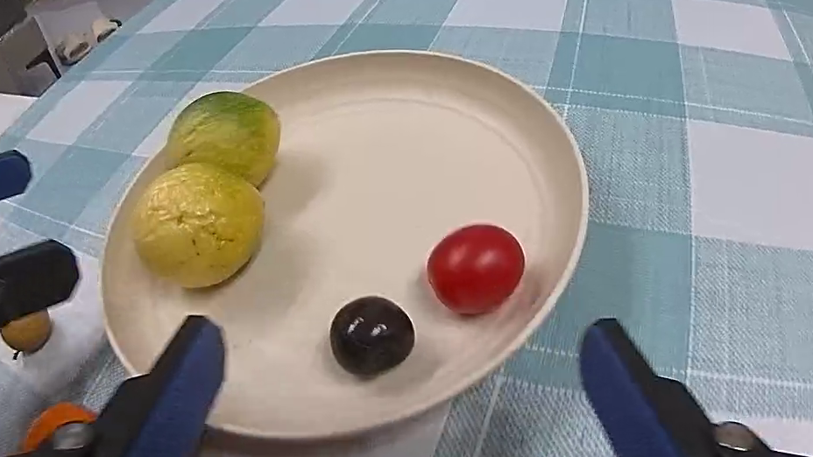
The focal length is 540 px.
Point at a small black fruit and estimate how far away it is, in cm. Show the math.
Position in the image: (371, 334)
Edges: (341, 366), (400, 307)
Span in pixels = √((400 - 341)² + (366 - 307)²) = 83 px
Actual span ≈ 2.8 cm
Depth = focal length · actual span / span in pixels = 540 · 2.8 / 83 = 18.2 cm
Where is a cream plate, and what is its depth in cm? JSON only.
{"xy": [405, 83], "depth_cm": 28.0}
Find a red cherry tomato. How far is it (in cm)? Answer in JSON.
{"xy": [477, 269], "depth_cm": 17.4}
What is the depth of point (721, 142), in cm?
23.1
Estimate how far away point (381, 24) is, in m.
0.38
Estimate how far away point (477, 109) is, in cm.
25.9
